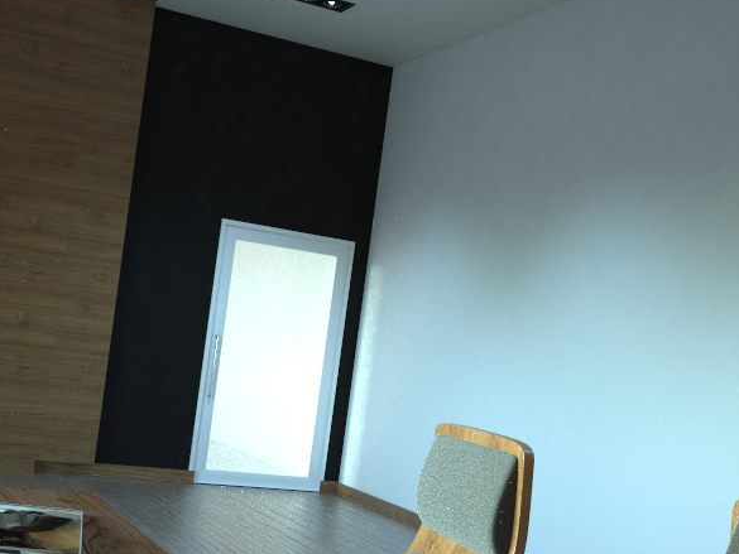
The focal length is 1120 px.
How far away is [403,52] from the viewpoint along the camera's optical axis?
9.29 m

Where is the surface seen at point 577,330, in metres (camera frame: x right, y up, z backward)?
(1.27, -0.32, -6.83)

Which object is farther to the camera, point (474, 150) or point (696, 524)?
point (474, 150)

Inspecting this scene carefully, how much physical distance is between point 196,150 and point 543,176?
3.02m

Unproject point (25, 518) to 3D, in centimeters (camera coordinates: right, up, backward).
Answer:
(-67, -47, -214)

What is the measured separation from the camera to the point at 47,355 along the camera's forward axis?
8416mm

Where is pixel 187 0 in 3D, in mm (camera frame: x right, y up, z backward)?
(-1385, 2099, -8650)

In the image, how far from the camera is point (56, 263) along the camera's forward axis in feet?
27.7

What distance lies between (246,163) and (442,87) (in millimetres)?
1702

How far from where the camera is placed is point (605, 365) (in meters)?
6.53

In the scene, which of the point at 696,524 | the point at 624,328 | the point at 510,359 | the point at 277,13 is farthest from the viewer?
the point at 277,13

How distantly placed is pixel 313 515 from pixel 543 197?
112 inches

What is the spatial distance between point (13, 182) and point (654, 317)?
481 cm

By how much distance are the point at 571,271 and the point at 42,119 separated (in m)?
4.13

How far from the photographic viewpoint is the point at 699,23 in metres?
6.28

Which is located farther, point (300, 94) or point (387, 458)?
point (300, 94)

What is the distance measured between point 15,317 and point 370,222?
3081mm

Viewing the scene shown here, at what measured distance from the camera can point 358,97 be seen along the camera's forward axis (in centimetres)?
965

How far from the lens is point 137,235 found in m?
8.82

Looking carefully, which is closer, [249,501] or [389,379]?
[249,501]

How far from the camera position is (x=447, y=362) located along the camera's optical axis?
819 cm

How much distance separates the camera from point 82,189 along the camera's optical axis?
8.55 metres

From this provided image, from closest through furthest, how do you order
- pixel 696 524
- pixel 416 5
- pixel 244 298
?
pixel 696 524 → pixel 416 5 → pixel 244 298
